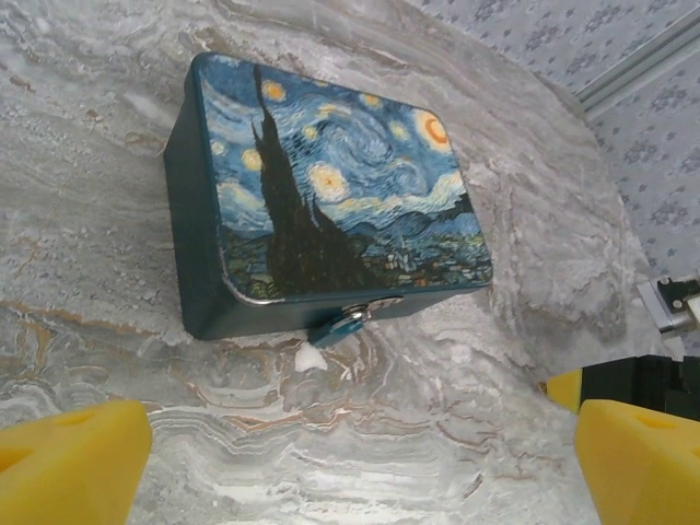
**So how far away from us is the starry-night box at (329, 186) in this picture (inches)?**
8.6 in.

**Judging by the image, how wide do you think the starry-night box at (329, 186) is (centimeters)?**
18.0 cm

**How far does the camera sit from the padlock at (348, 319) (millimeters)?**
Somewhere near 241 mm.

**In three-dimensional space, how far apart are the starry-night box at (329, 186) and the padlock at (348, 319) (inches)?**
I get 3.0 in.

